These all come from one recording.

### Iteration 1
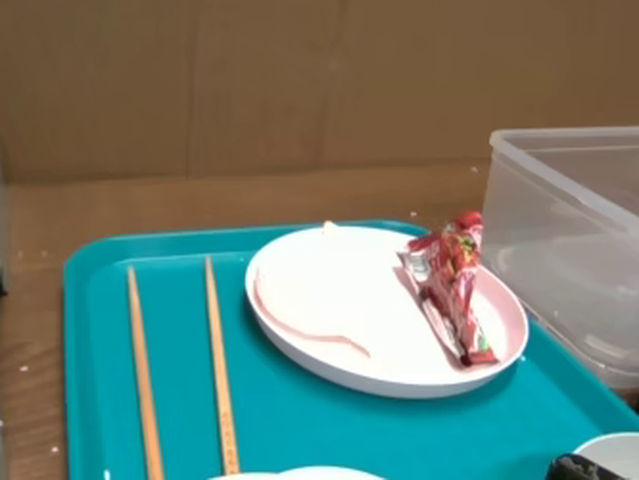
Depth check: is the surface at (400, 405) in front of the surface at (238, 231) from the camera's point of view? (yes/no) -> yes

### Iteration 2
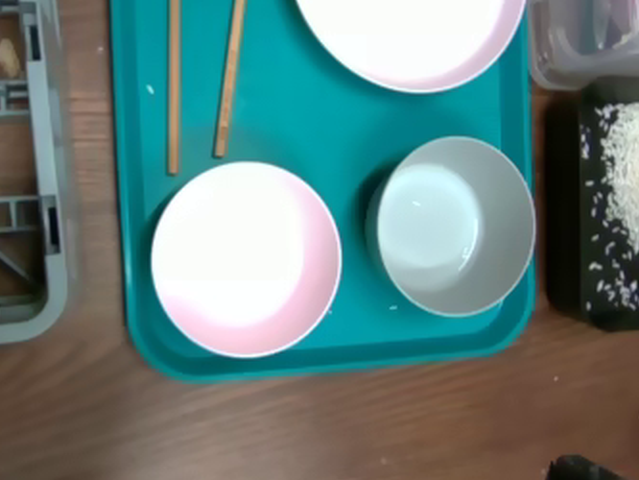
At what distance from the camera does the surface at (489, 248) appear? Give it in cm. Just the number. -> 47.4
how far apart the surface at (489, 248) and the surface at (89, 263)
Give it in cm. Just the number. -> 28.5

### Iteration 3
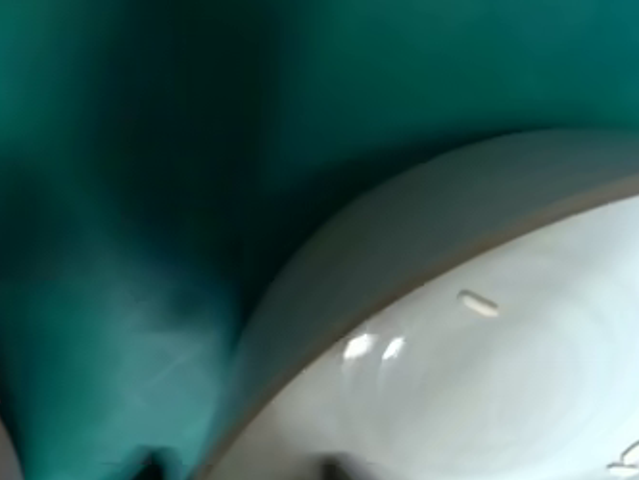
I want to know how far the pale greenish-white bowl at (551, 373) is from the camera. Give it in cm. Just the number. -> 12.1
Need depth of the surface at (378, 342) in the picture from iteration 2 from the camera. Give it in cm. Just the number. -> 46.2
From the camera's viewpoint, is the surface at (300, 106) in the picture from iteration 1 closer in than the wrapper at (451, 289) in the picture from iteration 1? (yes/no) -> no
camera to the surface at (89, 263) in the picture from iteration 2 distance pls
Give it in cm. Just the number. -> 39.4
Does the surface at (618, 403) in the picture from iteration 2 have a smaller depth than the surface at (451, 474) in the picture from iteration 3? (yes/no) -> no
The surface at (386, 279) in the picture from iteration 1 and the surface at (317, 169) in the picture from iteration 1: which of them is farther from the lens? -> surface at (317, 169) in the picture from iteration 1
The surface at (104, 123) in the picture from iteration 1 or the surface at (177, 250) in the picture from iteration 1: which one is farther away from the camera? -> surface at (104, 123) in the picture from iteration 1
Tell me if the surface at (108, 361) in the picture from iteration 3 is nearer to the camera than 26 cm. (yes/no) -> yes
